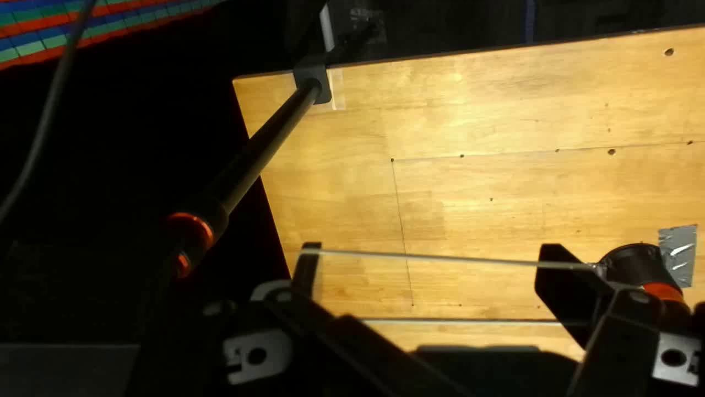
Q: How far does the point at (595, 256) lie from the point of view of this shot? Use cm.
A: 64.5 centimetres
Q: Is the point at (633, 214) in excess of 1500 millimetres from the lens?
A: nope
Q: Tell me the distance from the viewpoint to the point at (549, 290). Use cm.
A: 15.2 centimetres
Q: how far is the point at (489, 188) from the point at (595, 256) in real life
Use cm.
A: 20.8 centimetres
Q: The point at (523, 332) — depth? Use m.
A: 0.746 metres
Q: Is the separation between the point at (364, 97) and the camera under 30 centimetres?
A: nope
